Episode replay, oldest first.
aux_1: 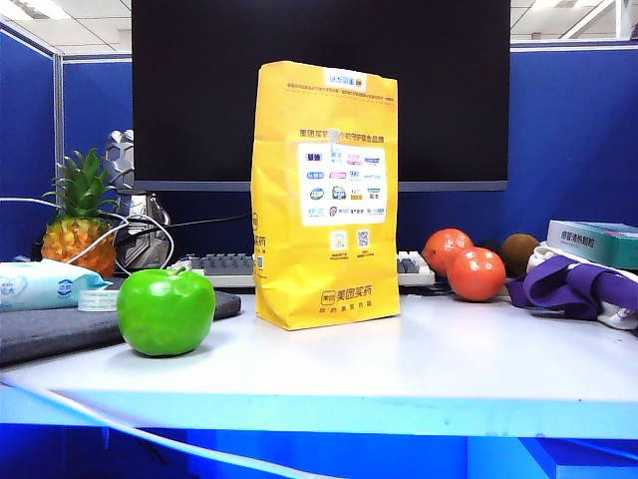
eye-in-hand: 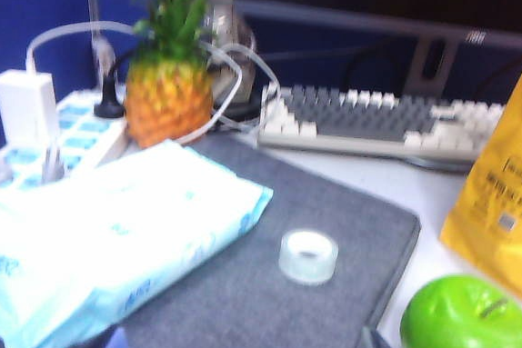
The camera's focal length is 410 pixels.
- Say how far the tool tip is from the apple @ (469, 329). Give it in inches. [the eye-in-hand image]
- That's about 7.7 inches.
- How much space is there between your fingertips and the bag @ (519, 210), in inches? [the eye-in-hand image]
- approx 12.3 inches
